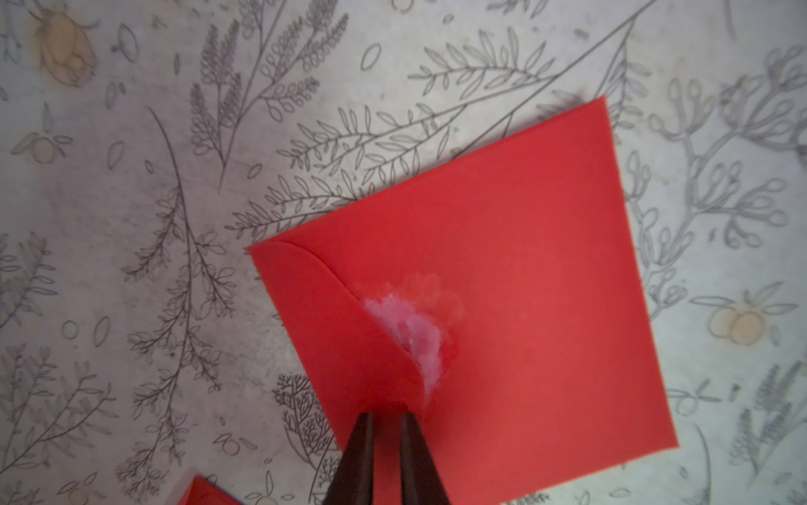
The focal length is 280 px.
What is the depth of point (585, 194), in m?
0.082
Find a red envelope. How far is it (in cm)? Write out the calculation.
Pixel: (489, 251)
Edge pixels: (322, 405), (637, 272)
Size in pixels = √((637 - 322)² + (405 - 272)²) = 342 px
True size ≈ 10.7 cm
Depth = focal length × true size / size in pixels = 280 × 10.7 / 342 = 8.8 cm
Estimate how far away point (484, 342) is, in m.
0.090
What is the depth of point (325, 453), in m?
0.098
